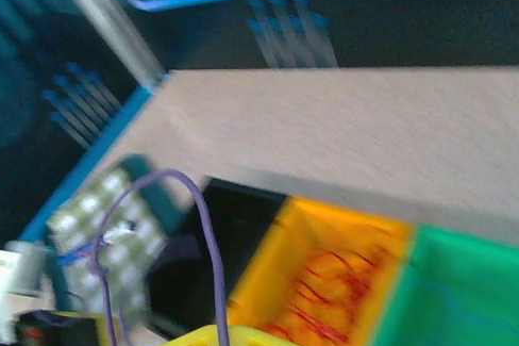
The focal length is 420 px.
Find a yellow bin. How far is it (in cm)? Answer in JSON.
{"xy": [317, 284], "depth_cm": 42.4}
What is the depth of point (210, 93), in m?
0.751
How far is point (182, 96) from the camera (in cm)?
79.0
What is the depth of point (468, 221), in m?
0.397
